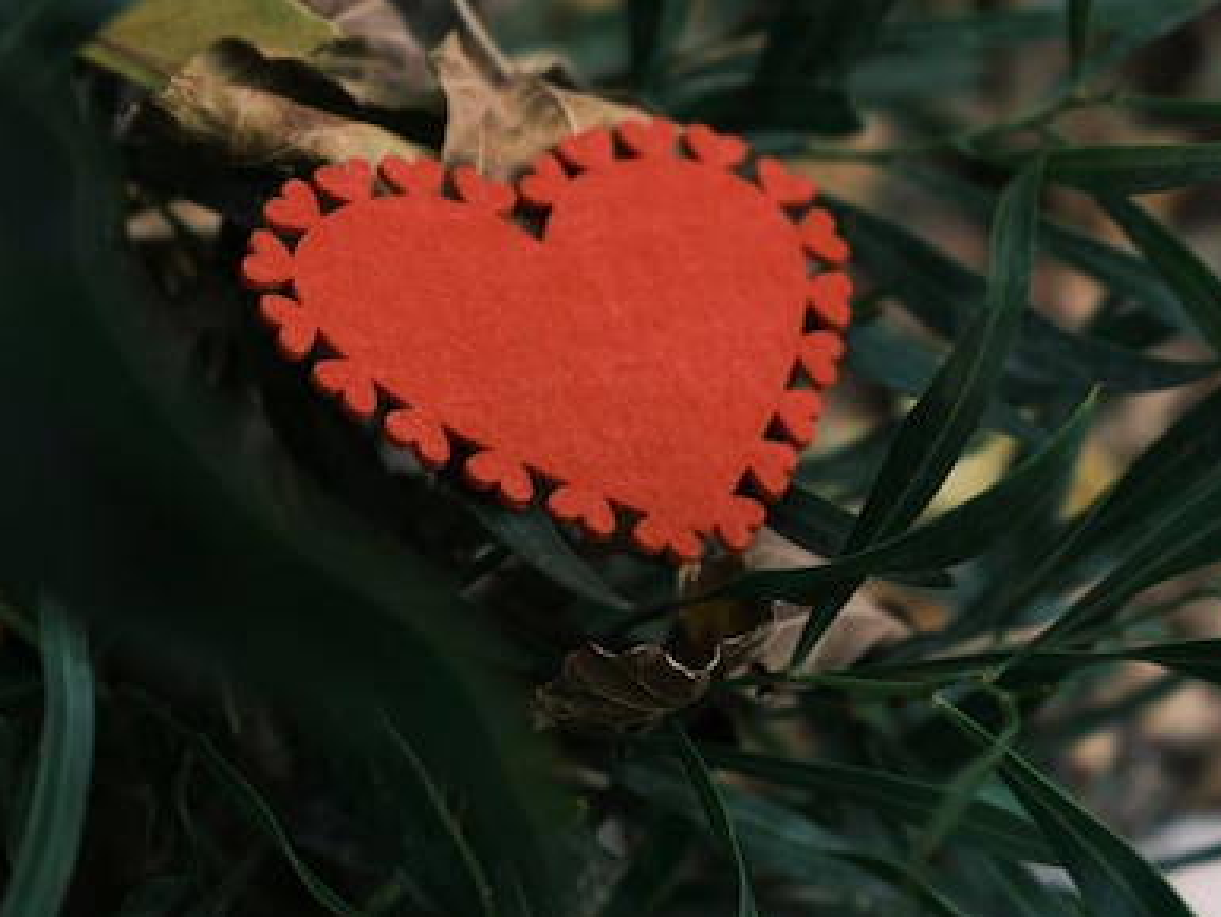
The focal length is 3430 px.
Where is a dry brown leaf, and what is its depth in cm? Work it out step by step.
Position in the image: (264, 112)
Edges: (137, 106), (429, 150)
Size in pixels = √((429 - 137)² + (150 - 106)²) = 295 px
Physical size ≈ 3.9 cm
Distance = focal length × physical size / size in pixels = 3430 × 3.9 / 295 = 45.3 cm
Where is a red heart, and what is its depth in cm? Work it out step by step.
Position in the image: (575, 325)
Edges: (245, 268), (835, 369)
Size in pixels = √((835 - 245)² + (369 - 268)²) = 599 px
Physical size ≈ 7.9 cm
Distance = focal length × physical size / size in pixels = 3430 × 7.9 / 599 = 45.2 cm
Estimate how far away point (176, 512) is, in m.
0.324
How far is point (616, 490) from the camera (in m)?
0.446
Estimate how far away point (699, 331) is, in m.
0.464
